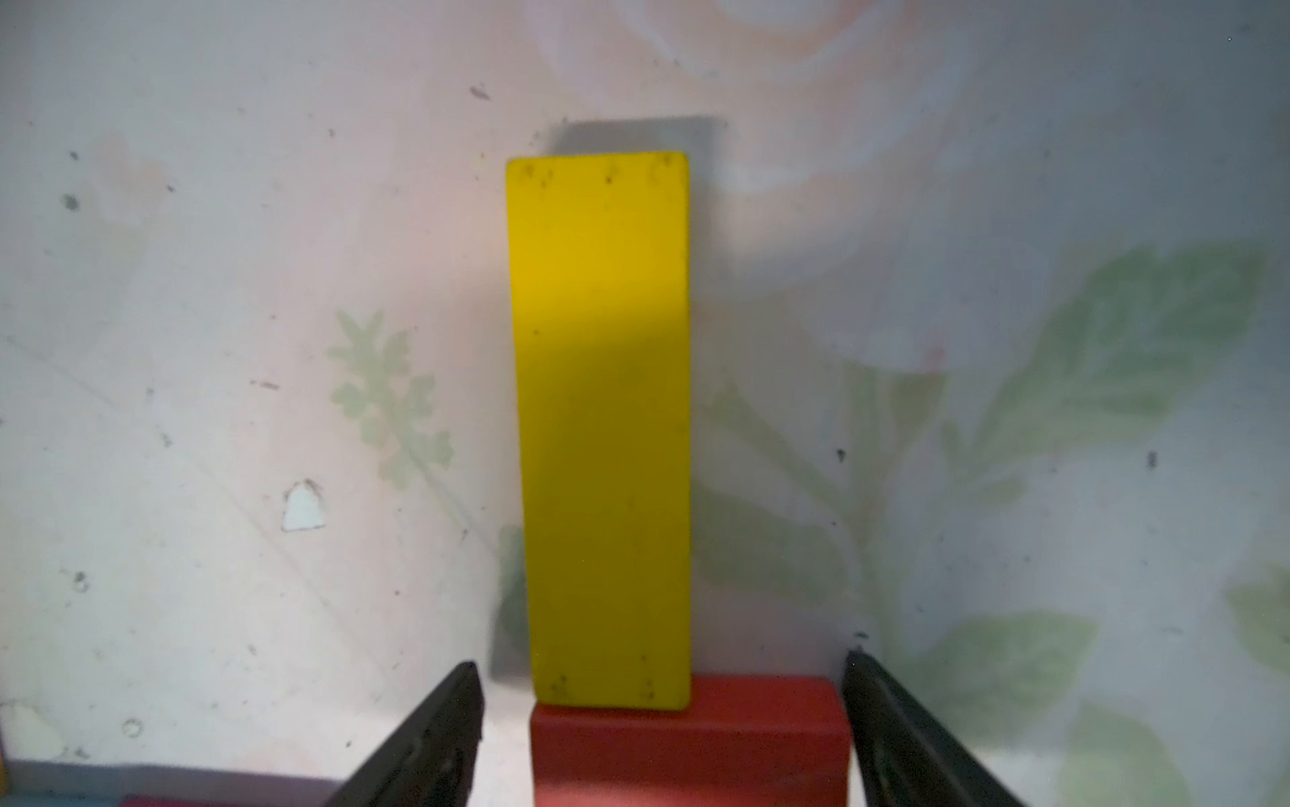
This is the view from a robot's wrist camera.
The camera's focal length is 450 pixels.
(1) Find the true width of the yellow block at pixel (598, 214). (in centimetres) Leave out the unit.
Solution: 2.9
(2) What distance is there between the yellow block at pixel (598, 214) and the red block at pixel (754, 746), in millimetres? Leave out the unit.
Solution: 91
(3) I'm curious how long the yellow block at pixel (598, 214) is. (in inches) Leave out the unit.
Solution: 3.6
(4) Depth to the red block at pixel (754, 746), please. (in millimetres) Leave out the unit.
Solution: 83
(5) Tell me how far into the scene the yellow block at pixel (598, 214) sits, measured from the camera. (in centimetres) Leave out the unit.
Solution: 7.3
